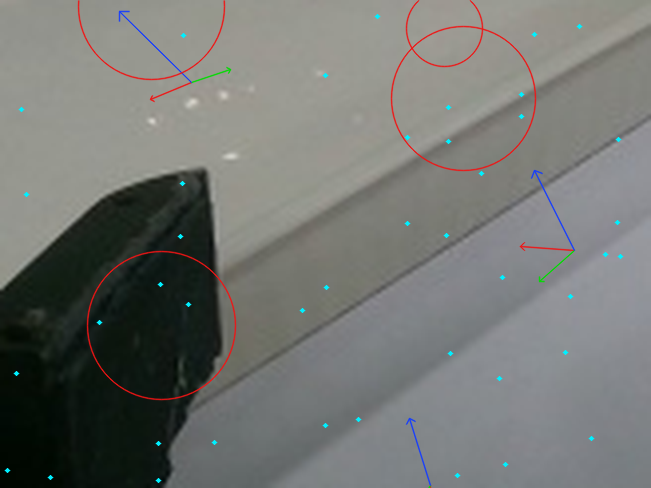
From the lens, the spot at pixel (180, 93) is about 0.22 meters away.
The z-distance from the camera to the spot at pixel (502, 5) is 0.23 meters.
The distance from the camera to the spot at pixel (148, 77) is 0.22 meters.
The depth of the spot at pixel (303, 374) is 0.17 meters.
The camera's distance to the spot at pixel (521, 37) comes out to 0.22 meters.
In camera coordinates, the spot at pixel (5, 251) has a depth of 0.19 meters.
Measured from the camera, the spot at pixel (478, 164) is 0.17 meters away.
